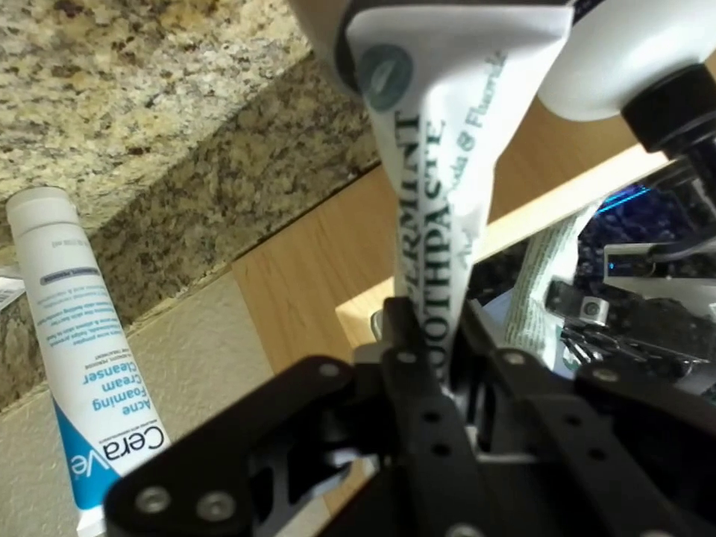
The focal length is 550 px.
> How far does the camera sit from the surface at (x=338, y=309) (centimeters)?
30.8 cm.
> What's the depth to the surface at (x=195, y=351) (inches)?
14.9 in.
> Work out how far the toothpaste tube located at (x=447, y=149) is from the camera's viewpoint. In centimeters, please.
11.5 cm.
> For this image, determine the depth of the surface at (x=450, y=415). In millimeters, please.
98 mm.
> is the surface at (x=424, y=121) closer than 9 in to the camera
Yes.
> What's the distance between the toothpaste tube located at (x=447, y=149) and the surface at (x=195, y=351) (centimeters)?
30.8 cm.
